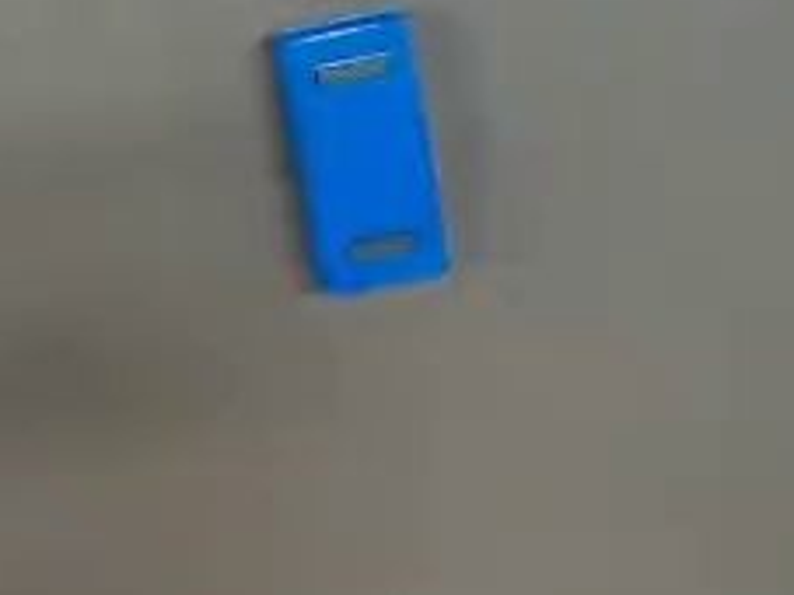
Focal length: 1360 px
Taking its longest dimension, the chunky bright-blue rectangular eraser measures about eleven centimetres.
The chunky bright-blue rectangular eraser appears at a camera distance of fifty-three centimetres.
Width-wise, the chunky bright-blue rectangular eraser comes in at six centimetres.
